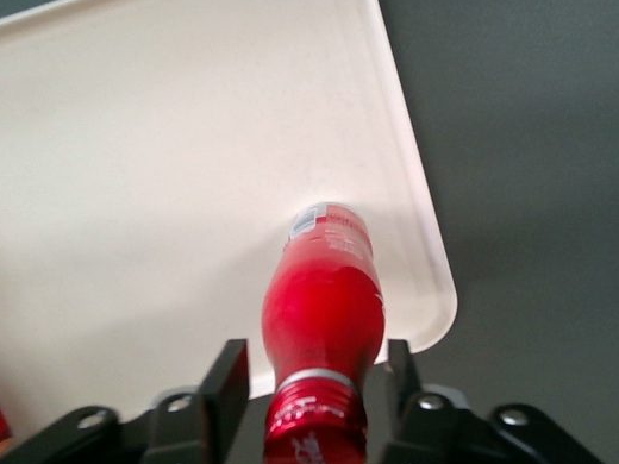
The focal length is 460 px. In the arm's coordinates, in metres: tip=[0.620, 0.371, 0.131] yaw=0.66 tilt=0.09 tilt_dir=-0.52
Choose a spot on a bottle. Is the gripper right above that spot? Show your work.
Bottle: at (323, 306)
Going straight down, the gripper lands at: (311, 362)
Error right in the picture ≈ 0.004 m
Error up in the picture ≈ 0.018 m
Picture right, in the arm's axes = (cos(yaw), sin(yaw)) = (cos(0.66), sin(0.66)) = (0.790, 0.613)
Picture up, in the arm's axes = (-sin(yaw), cos(yaw)) = (-0.613, 0.790)
Move = error right × picture right + error up × picture up = 0.004 × (0.790, 0.613) + 0.018 × (-0.613, 0.790) = (-0.008, 0.017) m
Target = tip + move = (0.620, 0.371) + (-0.008, 0.017) = (0.612, 0.388) m
Distance to move = √((-0.008)² + 0.017²) = 0.019 m
Lined up (within 0.02 m)? 0.019 < 0.02, so yes
